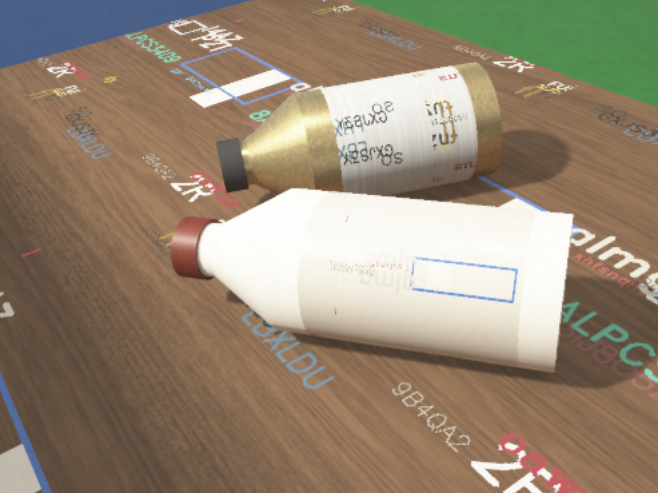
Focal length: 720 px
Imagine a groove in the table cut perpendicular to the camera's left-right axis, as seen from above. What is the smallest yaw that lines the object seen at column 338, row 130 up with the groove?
around 82 deg
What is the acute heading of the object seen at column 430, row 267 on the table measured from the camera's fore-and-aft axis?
around 67 deg
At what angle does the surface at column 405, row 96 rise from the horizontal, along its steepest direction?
around 26 deg
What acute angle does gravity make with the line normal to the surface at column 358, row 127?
around 50 deg
